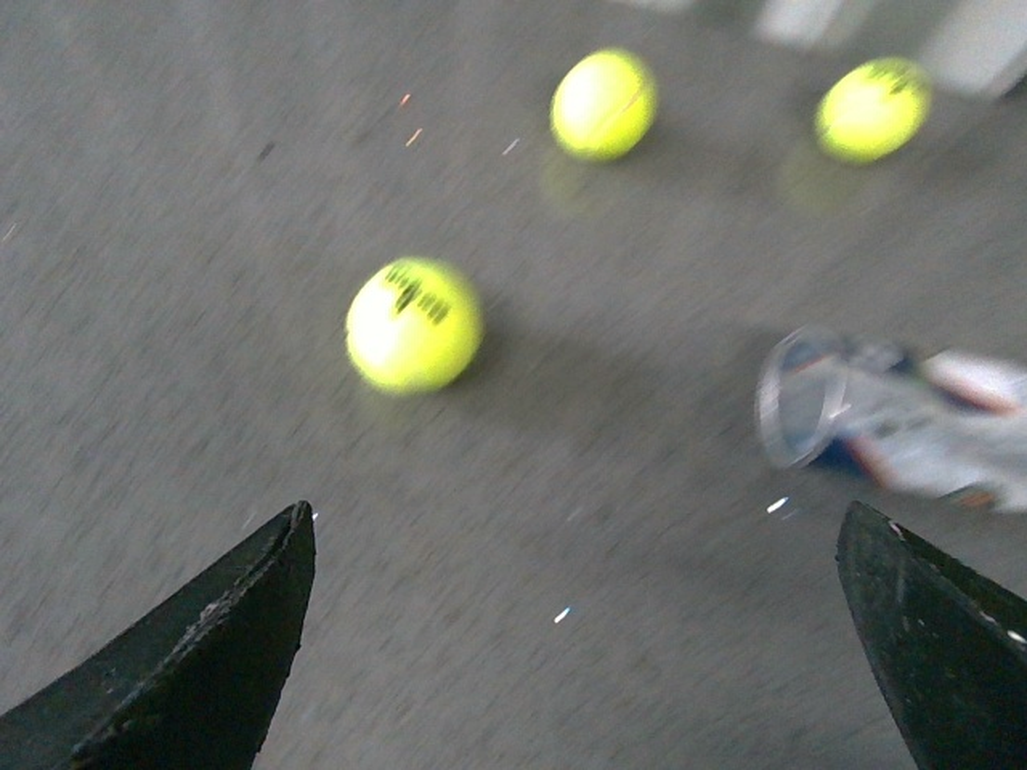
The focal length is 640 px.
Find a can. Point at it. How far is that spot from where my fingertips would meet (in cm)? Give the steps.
Where the fingertips would meet: at (569, 529), depth: about 10.2 cm
Can: at (899, 419), depth: about 32.8 cm
Ahead = object depth - fingertip depth = 32.8 - 10.2 = 22.6 cm
Right of the fingertips: about 19.1 cm
Down from the fingertips: about -0.9 cm
Distance = sqrt(ahead^2 + right^2 + down^2) = sqrt(22.6^2 + 19.1^2 + (-0.9)^2) = 29.6 cm
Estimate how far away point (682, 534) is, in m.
0.347
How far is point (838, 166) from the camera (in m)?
0.513
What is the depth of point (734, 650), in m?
0.322
